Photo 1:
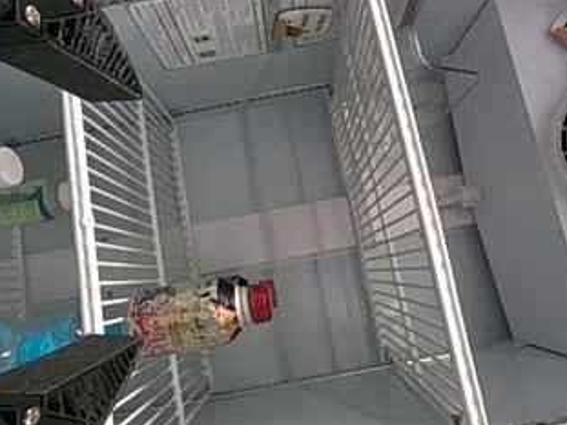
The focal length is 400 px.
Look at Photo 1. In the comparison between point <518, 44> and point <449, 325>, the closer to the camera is point <449, 325>.
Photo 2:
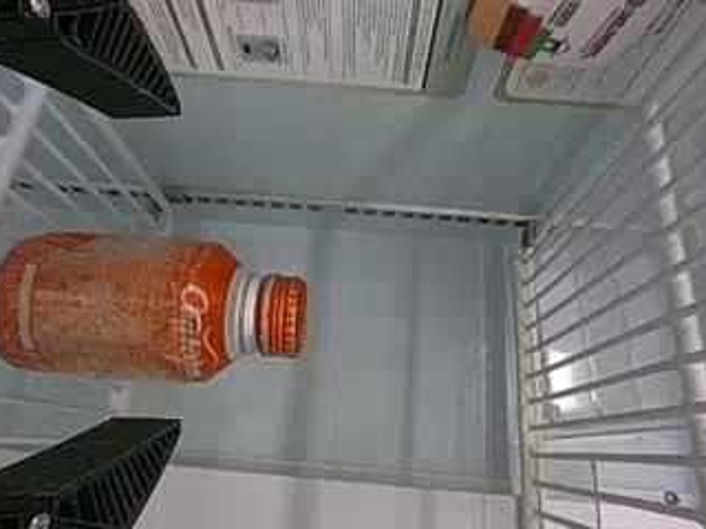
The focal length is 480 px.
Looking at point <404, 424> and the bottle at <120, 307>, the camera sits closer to the bottle at <120, 307>.
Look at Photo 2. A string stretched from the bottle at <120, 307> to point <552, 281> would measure 0.24m.
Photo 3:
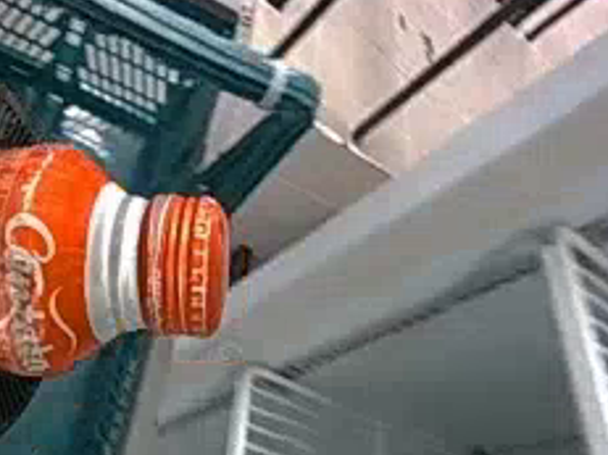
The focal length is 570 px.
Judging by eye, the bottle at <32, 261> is 0.13m from the camera.
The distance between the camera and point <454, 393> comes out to 0.55m.
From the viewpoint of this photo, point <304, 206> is 1.45m away.
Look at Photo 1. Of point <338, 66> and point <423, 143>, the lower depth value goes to point <338, 66>.
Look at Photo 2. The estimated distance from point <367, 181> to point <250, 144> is 0.08m.
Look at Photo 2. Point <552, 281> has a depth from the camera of 0.29m.
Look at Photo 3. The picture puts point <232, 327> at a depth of 0.49m.
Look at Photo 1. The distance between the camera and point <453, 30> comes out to 0.57m.
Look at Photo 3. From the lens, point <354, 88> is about 1.51m away.
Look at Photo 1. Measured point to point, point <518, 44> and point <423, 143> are 0.22m apart.
